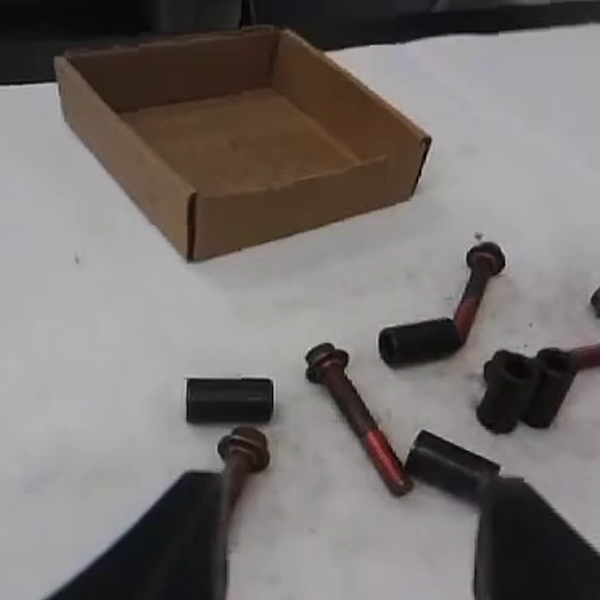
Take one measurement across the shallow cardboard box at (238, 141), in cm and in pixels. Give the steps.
True size ≈ 17.4 cm
Endpoints: (100, 161), (408, 118)
Size in pixels = √((408 - 100)² + (161 - 118)²) = 311 px
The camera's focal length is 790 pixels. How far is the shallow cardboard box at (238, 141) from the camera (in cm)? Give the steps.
Depth = focal length × true size / size in pixels = 790 × 17.4 / 311 = 44.2 cm
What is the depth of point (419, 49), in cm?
64.4
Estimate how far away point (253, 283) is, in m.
0.383
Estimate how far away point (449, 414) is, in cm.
33.8
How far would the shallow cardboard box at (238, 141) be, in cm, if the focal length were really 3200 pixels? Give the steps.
Depth = focal length × true size / size in pixels = 3200 × 17.4 / 311 = 179.0 cm
